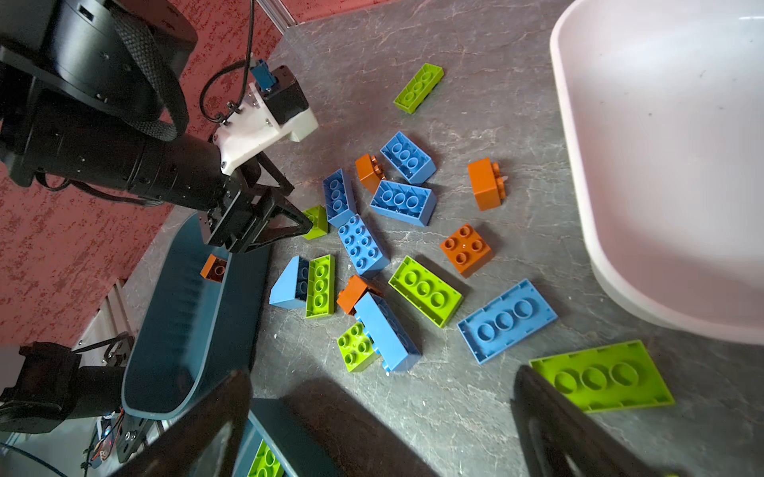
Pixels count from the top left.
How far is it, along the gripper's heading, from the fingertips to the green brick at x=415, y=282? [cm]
14.0 cm along the approach axis.

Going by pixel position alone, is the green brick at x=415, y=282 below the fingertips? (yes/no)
No.

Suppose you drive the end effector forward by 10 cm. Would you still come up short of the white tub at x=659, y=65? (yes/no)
yes

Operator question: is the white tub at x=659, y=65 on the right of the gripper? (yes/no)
yes

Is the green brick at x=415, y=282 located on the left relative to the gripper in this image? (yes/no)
no

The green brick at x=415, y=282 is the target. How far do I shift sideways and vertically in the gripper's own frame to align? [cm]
The gripper should go 3.8 cm to the right and 6.4 cm down.

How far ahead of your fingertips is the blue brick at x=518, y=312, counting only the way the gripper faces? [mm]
Roughly 92 mm.

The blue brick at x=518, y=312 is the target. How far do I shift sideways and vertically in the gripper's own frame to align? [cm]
In the gripper's own frame, pointing the fingers straight at the blue brick at x=518, y=312 calls for a shift of 10.8 cm to the right and 5.4 cm down.

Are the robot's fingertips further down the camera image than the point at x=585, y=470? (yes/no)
No.

